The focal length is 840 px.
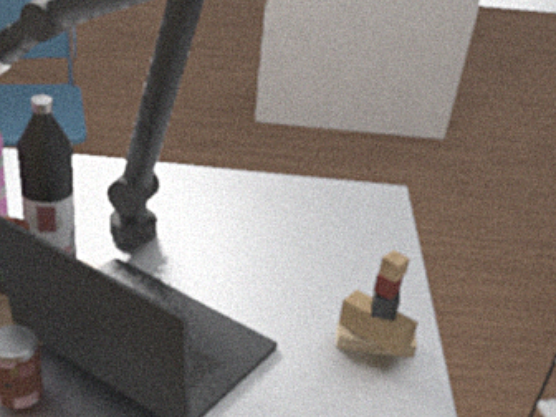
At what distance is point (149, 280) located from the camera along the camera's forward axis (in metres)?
1.411

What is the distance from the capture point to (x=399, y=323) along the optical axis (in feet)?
4.249

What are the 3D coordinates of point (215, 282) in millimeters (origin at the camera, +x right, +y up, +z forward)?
(-108, -128, 1448)

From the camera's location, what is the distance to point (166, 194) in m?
1.669

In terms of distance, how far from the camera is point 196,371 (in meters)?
1.237

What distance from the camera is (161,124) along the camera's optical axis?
1389 millimetres

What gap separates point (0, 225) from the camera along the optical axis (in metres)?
1.154

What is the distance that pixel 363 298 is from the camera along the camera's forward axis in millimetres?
1338

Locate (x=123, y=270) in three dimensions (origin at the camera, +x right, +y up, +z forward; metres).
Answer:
(-0.266, -0.106, 1.425)

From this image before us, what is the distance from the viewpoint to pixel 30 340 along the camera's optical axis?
1122 mm

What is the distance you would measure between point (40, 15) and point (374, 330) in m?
0.783
